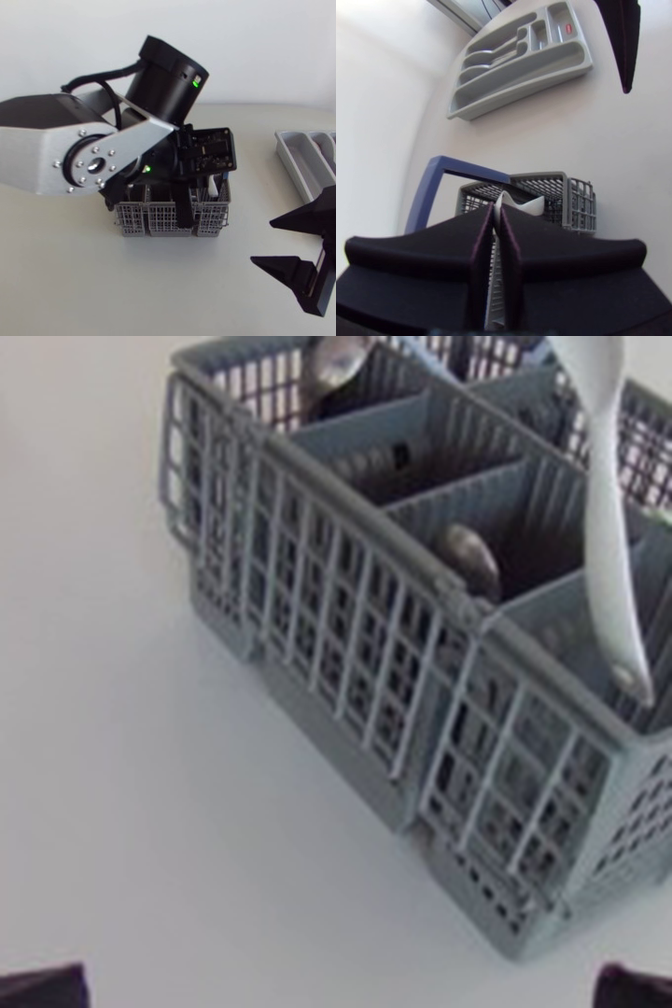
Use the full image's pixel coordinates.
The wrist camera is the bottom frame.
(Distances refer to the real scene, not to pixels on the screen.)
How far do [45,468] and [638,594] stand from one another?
32.7cm

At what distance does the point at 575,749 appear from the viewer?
208 mm

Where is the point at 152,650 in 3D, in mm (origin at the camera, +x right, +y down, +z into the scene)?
(-76, -10, 368)

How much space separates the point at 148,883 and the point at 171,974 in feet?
0.115

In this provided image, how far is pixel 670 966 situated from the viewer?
0.280 m

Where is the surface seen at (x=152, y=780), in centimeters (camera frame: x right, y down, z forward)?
(-6.7, 3.9, 32.1)

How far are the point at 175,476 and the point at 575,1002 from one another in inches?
9.41

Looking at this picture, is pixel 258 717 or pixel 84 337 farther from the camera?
pixel 84 337

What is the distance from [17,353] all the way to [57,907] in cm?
42.6

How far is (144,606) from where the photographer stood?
1.269 ft

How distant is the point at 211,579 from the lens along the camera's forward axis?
33.8cm

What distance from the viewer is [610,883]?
0.865ft

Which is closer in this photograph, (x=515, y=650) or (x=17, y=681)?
(x=515, y=650)

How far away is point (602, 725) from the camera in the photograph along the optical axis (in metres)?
0.197

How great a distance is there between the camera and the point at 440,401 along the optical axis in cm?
30.9

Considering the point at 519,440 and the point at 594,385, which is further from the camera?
the point at 519,440

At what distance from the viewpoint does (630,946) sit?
11.20 inches
